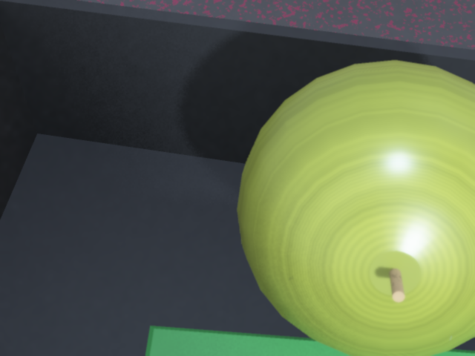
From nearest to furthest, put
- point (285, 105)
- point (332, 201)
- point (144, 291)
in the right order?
point (332, 201), point (285, 105), point (144, 291)

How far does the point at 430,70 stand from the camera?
7.37 inches

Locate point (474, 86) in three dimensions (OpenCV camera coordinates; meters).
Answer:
(0.058, -0.022, 0.190)

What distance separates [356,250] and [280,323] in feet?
0.360

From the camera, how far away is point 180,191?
30.6 cm

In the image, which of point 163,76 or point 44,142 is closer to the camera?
point 163,76

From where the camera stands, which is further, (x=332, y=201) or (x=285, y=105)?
(x=285, y=105)

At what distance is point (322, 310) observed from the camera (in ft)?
0.591

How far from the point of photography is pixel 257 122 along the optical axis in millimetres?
292

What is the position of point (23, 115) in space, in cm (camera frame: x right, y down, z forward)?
(-8.4, -2.5, 30.6)

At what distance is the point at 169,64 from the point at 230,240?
6.9cm

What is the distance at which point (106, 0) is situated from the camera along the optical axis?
154.4 centimetres

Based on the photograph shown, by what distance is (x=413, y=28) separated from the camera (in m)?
1.495

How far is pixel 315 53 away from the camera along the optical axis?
0.258 meters

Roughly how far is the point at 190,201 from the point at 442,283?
5.82 inches

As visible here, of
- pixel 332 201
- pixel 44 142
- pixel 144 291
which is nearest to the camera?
pixel 332 201

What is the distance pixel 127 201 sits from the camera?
0.304m

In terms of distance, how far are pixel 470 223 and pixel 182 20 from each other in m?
0.130

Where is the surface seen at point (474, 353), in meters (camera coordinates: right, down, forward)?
(0.062, 0.046, 0.203)

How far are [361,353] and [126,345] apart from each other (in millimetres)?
105

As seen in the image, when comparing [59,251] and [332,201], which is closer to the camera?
[332,201]

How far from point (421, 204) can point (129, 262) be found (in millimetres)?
147

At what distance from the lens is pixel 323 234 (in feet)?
0.564
